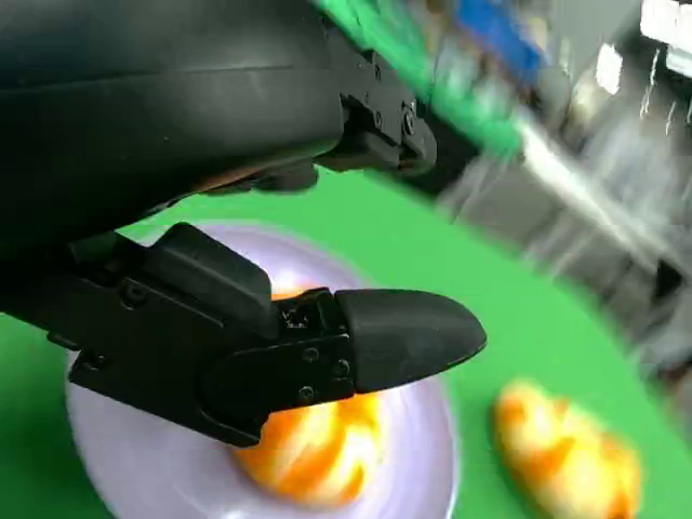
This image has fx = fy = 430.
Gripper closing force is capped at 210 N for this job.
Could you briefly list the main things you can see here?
Black gripper, pale dish, bread-like items, green surface
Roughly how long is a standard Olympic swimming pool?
50 metres
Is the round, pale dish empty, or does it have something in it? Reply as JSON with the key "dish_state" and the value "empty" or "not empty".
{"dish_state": "not empty"}
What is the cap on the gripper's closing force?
210 N
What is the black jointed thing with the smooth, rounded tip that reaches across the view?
It is a finger of the robot's gripper.
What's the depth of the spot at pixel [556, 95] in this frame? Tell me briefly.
Close to 1072 mm.
